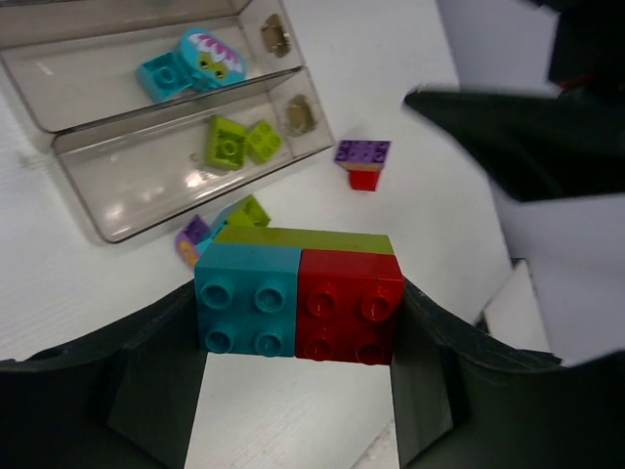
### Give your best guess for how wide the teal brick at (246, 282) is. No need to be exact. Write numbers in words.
twenty-nine millimetres

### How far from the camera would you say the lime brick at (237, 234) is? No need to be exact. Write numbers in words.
one hundred thirty-three millimetres

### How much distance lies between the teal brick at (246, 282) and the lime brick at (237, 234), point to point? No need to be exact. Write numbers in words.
twenty-seven millimetres

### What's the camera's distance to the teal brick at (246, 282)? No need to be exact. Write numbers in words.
one hundred twelve millimetres

